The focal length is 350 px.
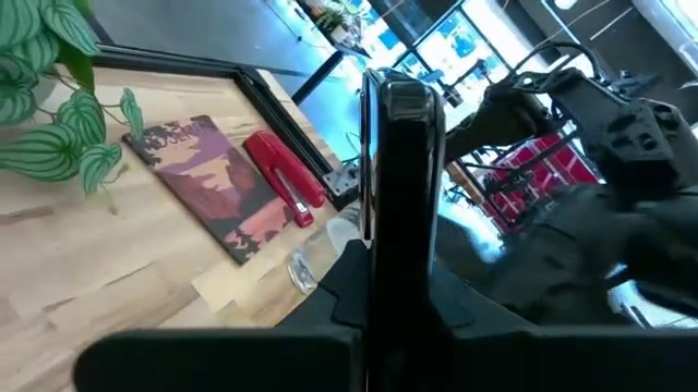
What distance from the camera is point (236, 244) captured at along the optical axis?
0.471m

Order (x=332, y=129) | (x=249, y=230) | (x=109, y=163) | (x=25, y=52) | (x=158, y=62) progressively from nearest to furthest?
1. (x=25, y=52)
2. (x=109, y=163)
3. (x=249, y=230)
4. (x=158, y=62)
5. (x=332, y=129)

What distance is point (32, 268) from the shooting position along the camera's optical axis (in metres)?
0.293

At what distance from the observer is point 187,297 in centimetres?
38.0

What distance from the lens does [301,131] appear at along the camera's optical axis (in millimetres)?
823

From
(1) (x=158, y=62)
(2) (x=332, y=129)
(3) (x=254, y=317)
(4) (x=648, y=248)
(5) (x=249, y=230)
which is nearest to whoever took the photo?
(4) (x=648, y=248)

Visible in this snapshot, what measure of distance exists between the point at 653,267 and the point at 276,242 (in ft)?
1.465

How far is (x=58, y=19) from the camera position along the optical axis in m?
0.304

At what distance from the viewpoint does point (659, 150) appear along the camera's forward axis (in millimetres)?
230

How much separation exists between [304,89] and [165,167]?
2578mm

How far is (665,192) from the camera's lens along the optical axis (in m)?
0.227

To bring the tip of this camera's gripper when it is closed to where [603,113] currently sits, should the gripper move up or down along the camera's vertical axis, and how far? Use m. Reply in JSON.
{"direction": "up", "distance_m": 0.086}

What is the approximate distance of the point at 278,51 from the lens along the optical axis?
3843 mm

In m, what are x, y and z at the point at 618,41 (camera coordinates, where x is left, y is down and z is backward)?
(-2.866, -1.691, -3.749)

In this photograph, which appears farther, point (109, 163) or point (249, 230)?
point (249, 230)

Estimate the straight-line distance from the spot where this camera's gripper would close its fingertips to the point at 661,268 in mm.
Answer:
184

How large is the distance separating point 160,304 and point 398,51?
4379 mm

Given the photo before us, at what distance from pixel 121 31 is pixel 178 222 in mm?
2294

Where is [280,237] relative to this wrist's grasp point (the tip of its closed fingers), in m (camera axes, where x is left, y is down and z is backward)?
(0.121, 0.042, -0.444)

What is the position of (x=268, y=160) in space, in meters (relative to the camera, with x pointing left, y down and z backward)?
(0.146, -0.068, -0.622)

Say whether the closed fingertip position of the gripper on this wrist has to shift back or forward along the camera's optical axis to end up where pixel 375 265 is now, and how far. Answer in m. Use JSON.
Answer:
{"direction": "back", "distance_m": 0.035}

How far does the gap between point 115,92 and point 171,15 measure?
8.879 feet

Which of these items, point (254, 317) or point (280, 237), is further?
point (280, 237)

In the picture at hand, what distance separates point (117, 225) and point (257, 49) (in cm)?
350.9

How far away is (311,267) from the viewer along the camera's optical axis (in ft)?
1.722

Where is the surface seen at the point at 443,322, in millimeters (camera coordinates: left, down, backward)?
(-17, 23, -64)

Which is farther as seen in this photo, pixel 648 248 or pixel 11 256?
pixel 11 256
